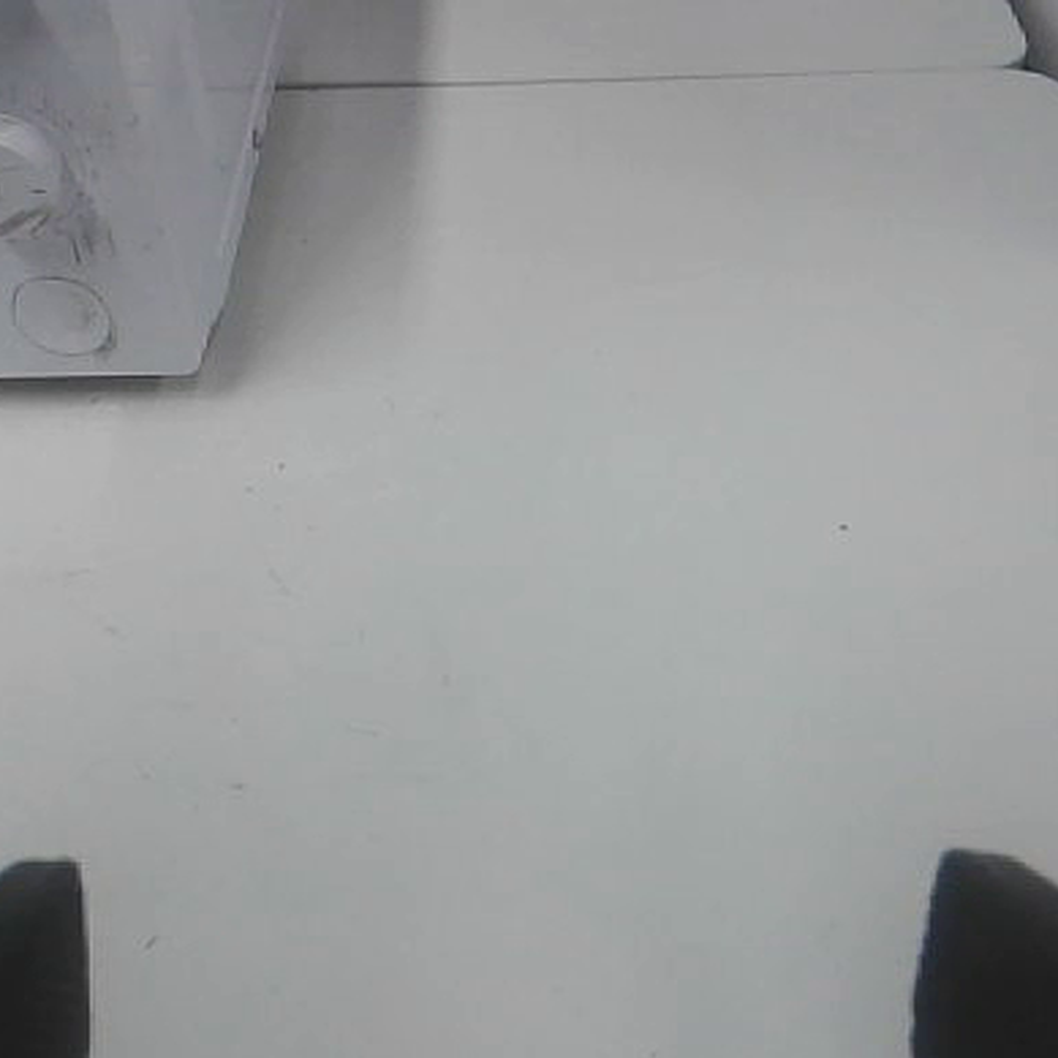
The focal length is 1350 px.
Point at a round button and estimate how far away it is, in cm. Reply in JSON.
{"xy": [58, 314], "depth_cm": 50.1}
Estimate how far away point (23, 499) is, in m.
0.505
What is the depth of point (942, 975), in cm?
11.5
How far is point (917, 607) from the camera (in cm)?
46.0
